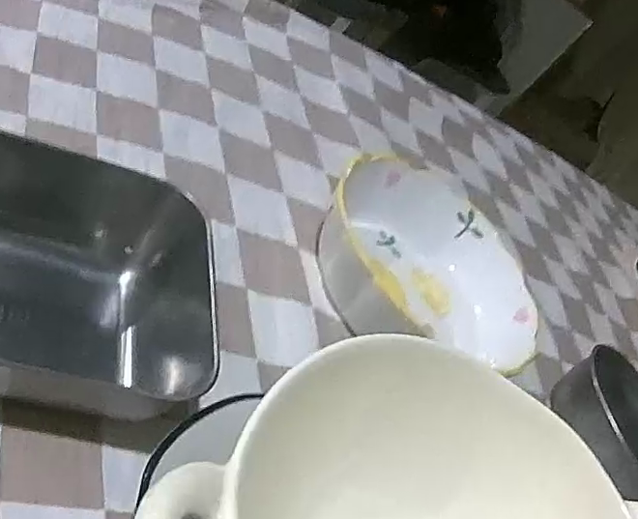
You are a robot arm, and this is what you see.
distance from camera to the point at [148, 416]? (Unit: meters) 0.248
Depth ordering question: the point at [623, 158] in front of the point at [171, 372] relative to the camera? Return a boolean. false
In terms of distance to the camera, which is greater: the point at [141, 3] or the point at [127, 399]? point at [141, 3]
